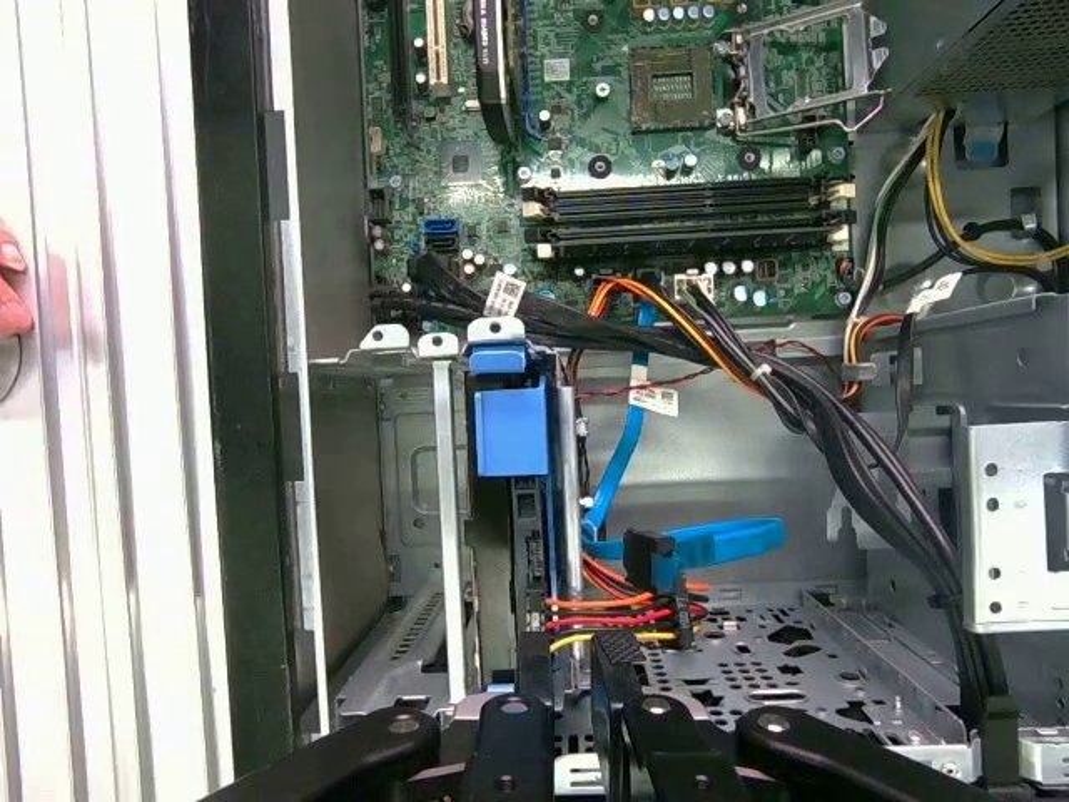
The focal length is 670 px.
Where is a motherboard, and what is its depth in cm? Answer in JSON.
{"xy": [562, 142], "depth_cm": 33.9}
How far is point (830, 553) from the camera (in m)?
0.352
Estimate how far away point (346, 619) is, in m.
0.268
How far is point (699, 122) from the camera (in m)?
0.333
